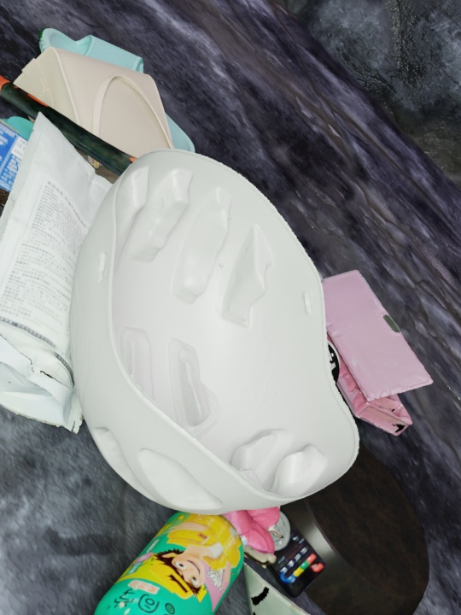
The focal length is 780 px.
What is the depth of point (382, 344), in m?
0.947
